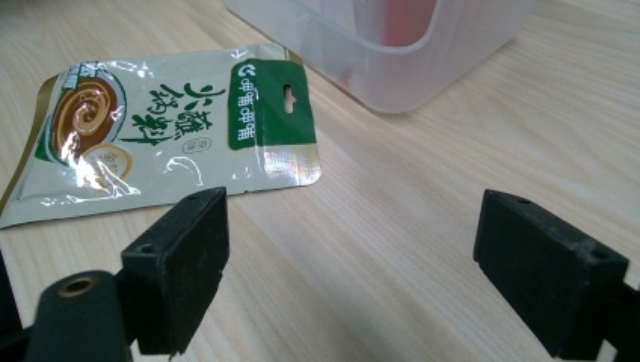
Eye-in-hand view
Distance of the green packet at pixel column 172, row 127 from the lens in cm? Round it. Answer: 20
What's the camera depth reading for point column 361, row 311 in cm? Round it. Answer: 13
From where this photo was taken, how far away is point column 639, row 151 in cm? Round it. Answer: 16
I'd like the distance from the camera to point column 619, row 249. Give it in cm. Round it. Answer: 14
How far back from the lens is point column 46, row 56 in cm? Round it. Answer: 27
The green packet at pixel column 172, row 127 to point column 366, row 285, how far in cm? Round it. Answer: 14
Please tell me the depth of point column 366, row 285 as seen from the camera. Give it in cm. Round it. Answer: 14
